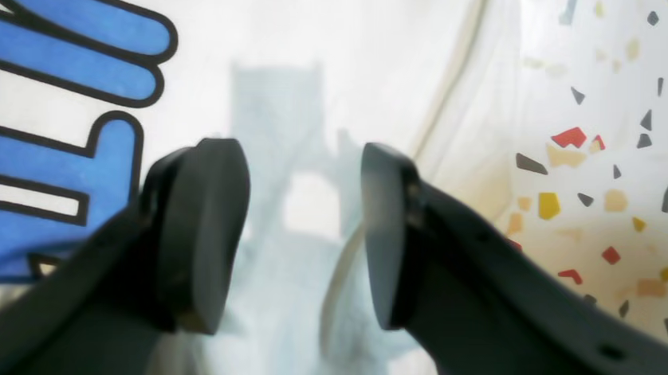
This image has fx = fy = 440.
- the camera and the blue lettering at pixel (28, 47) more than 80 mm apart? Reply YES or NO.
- YES
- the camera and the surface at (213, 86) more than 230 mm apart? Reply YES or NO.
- NO
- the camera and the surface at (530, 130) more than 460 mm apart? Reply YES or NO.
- NO
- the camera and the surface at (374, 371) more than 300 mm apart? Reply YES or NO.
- NO
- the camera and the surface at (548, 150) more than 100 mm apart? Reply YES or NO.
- YES
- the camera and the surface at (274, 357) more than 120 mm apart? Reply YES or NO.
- YES
